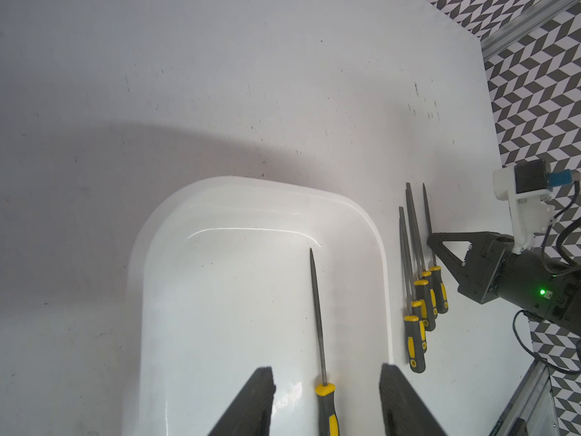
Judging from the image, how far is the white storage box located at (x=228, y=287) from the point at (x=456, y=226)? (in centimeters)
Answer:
Best guess: 40.4cm.
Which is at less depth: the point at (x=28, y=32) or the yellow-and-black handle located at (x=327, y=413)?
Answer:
Closer: the point at (x=28, y=32)
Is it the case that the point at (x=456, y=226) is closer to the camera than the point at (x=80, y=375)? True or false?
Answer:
false
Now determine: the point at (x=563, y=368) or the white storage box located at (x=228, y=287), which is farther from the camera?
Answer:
The point at (x=563, y=368) sits farther back.
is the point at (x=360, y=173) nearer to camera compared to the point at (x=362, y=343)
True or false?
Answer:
false
